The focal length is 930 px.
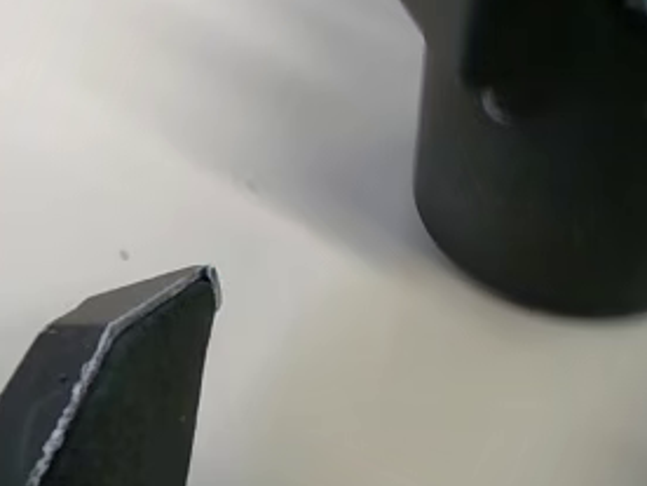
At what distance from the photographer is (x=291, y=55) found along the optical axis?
149 millimetres

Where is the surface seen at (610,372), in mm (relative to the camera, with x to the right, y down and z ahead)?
(35, 16, 110)

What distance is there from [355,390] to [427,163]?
32mm

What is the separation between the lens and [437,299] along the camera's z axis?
0.118 metres

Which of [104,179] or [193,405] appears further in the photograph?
[104,179]

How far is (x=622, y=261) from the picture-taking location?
10.8 centimetres

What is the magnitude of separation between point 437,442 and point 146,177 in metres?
0.055

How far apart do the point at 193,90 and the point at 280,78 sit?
0.043 feet

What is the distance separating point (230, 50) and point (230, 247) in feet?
0.136

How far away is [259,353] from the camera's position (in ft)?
0.364

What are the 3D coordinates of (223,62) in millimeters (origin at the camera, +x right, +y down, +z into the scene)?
(-15, -28, 147)

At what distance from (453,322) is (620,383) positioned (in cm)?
2.2

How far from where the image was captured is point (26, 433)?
6.9 centimetres

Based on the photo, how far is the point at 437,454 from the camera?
0.102 m

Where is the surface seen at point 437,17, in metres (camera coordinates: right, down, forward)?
(0.010, -0.021, 0.083)

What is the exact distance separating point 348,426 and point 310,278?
0.022 metres

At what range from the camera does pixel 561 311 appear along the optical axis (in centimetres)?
11.6

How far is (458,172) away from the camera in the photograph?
112 mm

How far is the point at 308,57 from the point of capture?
0.149 meters
